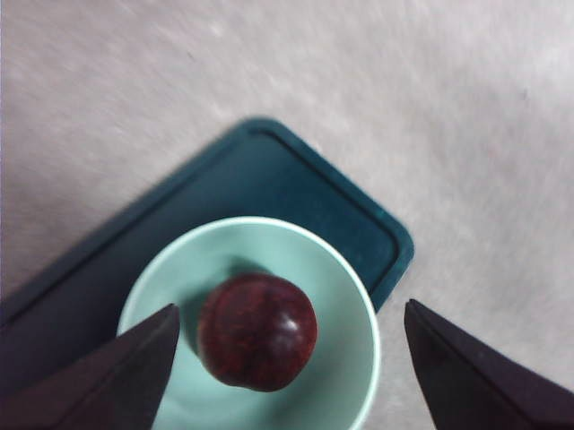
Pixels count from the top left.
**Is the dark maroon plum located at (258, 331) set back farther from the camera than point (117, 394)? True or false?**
true

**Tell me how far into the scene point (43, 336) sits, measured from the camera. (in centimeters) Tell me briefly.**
Looking through the camera, point (43, 336) is about 22 centimeters away.

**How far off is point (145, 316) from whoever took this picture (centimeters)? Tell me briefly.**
The estimated depth of point (145, 316) from the camera is 20 centimeters.

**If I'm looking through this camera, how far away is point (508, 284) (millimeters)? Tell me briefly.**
The distance from the camera to point (508, 284) is 309 millimeters.

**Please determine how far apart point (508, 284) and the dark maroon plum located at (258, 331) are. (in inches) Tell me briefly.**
As the crow flies, point (508, 284) to the dark maroon plum located at (258, 331) is 8 inches.

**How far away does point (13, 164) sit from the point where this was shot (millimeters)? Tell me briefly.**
The distance between the lens and point (13, 164) is 259 millimeters.

